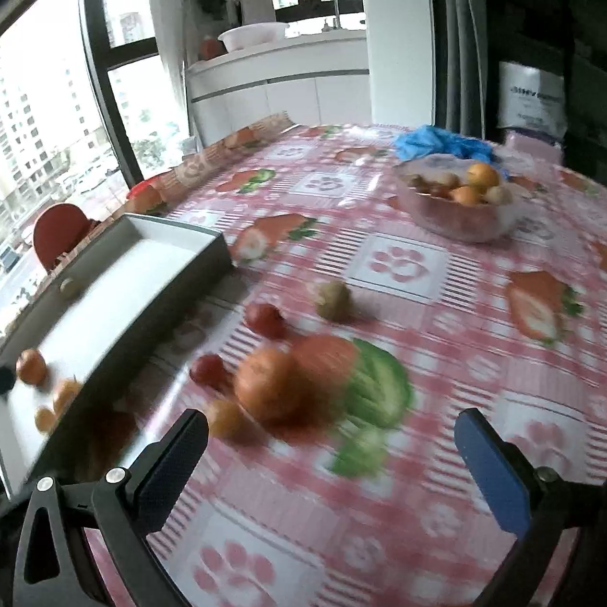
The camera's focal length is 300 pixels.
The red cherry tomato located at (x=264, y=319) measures 27 mm across.
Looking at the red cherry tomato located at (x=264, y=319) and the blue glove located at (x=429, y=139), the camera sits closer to the red cherry tomato.
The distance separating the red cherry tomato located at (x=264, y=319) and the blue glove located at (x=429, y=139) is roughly 394 mm.
